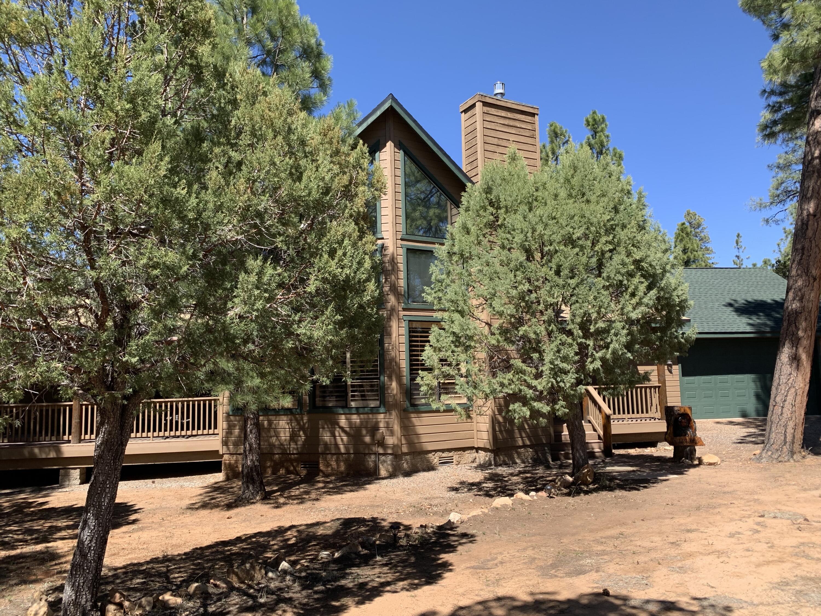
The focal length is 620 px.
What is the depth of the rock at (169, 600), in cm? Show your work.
Opposite edges: (156, 600), (182, 600)
True size ~ 21.1 cm
Apparent size = 182 - 156 = 26 px
Depth = focal length * true size / apparent size = 620 * 21.1 / 26 = 503.2 cm
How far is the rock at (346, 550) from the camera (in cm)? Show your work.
Opposite edges: (333, 554), (361, 548)
True size ~ 29.4 cm
Apparent size = sqrt((361 - 333)**2 + (554 - 548)**2) = 29 px
Depth = focal length * true size / apparent size = 620 * 29.4 / 29 = 628.6 cm
